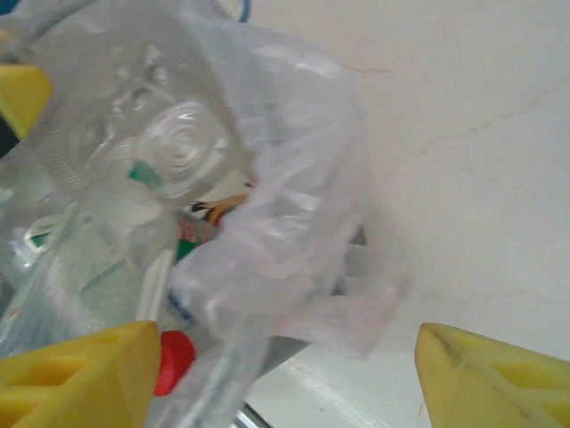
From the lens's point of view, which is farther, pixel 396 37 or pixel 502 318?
pixel 396 37

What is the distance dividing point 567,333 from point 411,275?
0.133 metres

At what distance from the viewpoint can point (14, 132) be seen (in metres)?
0.192

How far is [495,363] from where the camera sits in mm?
70

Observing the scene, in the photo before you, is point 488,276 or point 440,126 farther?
point 440,126

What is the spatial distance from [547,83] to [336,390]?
37.2 centimetres

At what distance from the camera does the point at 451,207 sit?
0.352m

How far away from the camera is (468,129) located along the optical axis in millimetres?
359

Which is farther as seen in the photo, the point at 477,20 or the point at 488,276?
the point at 477,20

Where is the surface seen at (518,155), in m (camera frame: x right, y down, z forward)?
(0.228, -0.056, 0.335)

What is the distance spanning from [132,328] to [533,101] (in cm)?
40.3

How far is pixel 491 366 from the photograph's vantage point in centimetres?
6.9

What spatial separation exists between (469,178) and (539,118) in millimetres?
83

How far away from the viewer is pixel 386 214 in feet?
1.240

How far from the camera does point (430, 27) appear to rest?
1.295 feet

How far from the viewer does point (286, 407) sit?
38.2 centimetres

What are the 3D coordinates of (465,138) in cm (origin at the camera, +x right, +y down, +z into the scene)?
(18.8, -7.8, 35.8)

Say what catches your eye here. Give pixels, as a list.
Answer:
- clear bottle (178,147)
- red-capped bottle (175,361)
